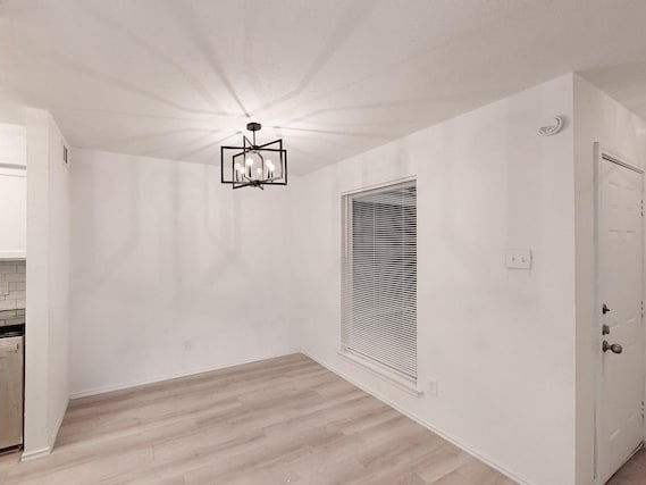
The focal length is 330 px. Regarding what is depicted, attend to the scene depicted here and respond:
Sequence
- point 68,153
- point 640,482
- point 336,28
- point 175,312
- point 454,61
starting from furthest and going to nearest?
point 175,312 > point 68,153 > point 640,482 > point 454,61 > point 336,28

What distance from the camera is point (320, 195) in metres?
4.25

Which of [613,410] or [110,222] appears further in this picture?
[110,222]

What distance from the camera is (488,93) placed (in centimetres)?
219

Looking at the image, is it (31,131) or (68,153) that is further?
(68,153)

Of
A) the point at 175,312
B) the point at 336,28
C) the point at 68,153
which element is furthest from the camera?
the point at 175,312

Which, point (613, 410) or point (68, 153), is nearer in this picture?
point (613, 410)

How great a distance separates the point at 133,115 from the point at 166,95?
524mm

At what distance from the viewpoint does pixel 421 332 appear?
290cm

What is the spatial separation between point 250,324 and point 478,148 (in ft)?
11.0

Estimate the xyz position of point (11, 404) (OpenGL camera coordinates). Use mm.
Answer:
(-2332, -1217, -2425)

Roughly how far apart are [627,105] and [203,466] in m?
3.88

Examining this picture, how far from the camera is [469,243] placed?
2.50 m

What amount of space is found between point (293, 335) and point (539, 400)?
3.16m

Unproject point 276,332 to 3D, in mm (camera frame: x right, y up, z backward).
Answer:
(-647, -1240, -4529)

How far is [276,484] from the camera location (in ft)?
7.07

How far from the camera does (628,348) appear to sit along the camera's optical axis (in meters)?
2.38

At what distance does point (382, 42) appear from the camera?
162cm

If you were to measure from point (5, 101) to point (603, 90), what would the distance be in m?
3.97

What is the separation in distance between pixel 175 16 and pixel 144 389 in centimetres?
358

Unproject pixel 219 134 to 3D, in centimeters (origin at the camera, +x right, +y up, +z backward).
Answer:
(-93, 97, -295)

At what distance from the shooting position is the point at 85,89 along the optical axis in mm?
2083

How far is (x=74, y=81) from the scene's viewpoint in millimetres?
1982
